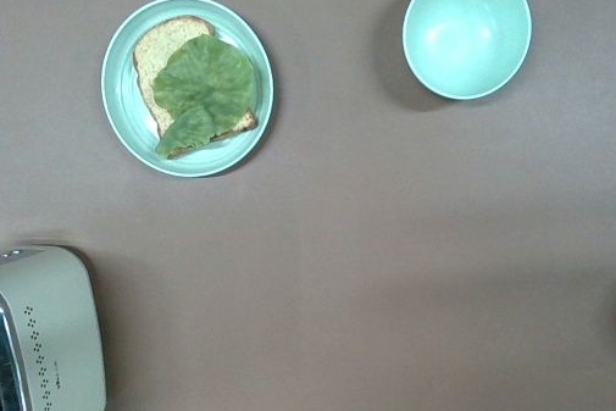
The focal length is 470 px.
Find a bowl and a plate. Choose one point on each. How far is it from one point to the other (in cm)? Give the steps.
Bowl: at (467, 20), depth ~ 53.4 cm
Plate: at (132, 121), depth ~ 56.5 cm
Offset in the image plane ~ 40.7 cm
Depth offset = 56.5 - 53.4 = 3.1 cm
Distance = sqrt(offset in the image plane**2 + depth offset**2) = sqrt(40.7**2 + 3.1**2) = 40.8 cm
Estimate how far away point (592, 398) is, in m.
0.632
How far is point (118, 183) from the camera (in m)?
0.593
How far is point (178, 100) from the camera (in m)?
0.541
